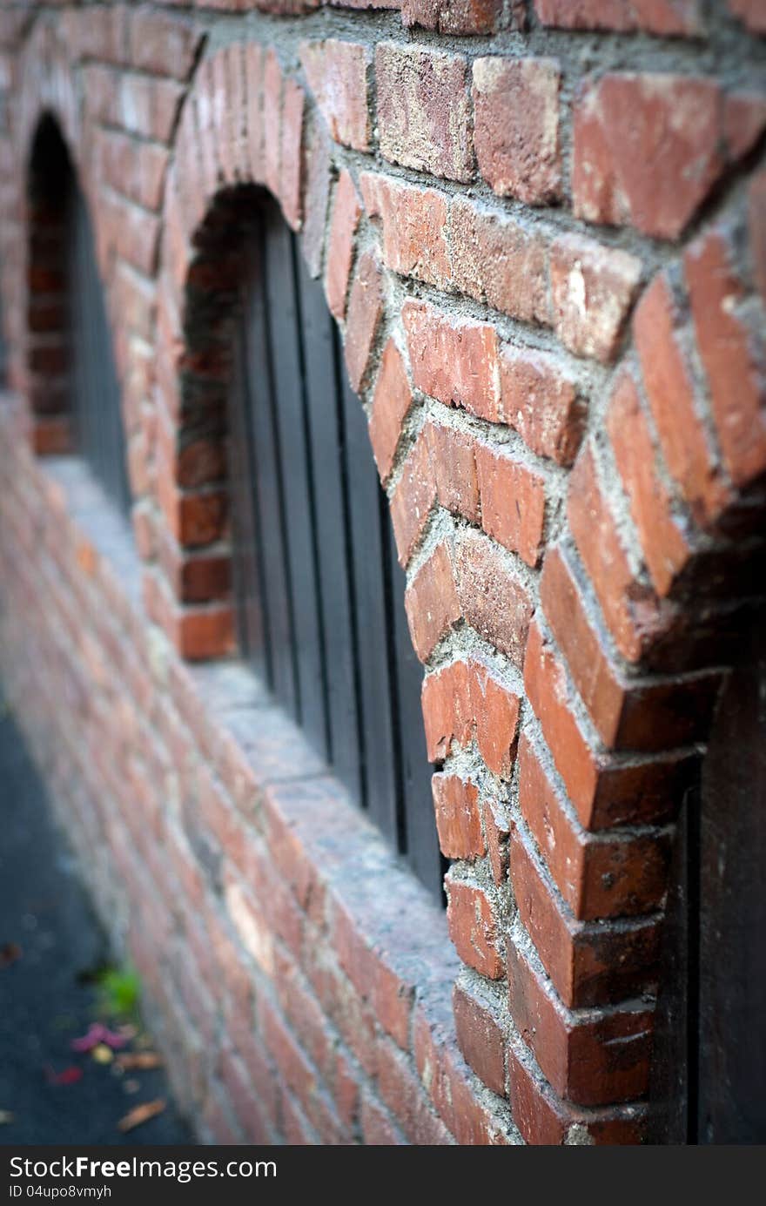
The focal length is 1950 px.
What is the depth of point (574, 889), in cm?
149.6
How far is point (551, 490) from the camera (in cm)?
146.4
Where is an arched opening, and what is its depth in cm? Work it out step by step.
Location: (303, 516)
Opposite edges: (216, 203), (438, 898)
Apparent size = √((438 − 216)² + (898 − 203)²) = 730 px
Real size ≈ 81.2 cm
Depth = focal length × real size / apparent size = 1950 × 81.2 / 730 = 216.9 cm
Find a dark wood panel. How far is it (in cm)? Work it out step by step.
Location: (332, 532)
Opposite edges: (298, 257), (356, 798)
Apparent size = √((356 − 298)² + (798 − 257)²) = 544 px
Real size ≈ 58.2 cm
Depth = focal length × real size / apparent size = 1950 × 58.2 / 544 = 208.6 cm
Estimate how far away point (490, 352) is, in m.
1.505
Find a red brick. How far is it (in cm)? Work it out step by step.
Location: (675, 400)
Opposite edges: (650, 285), (706, 519)
Apparent size = √((706 − 650)² + (519 − 285)²) = 241 px
Real size ≈ 16.3 cm
Depth = focal length × real size / apparent size = 1950 × 16.3 / 241 = 131.9 cm
